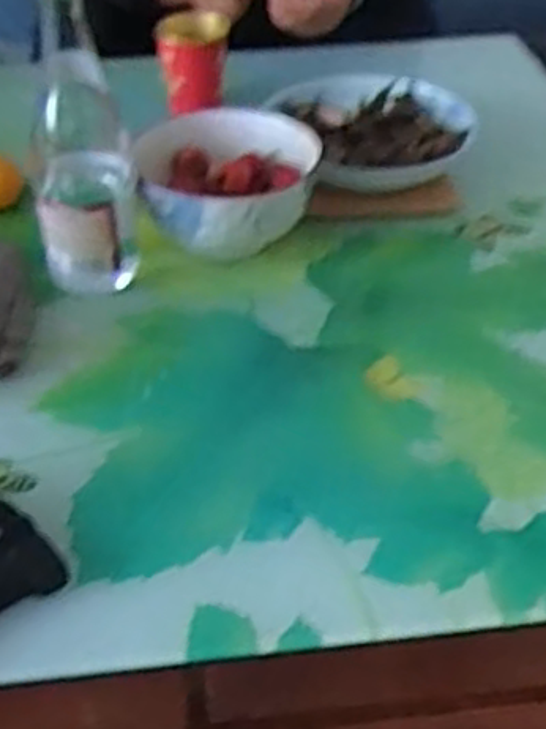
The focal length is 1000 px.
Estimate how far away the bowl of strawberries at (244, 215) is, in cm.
80.0
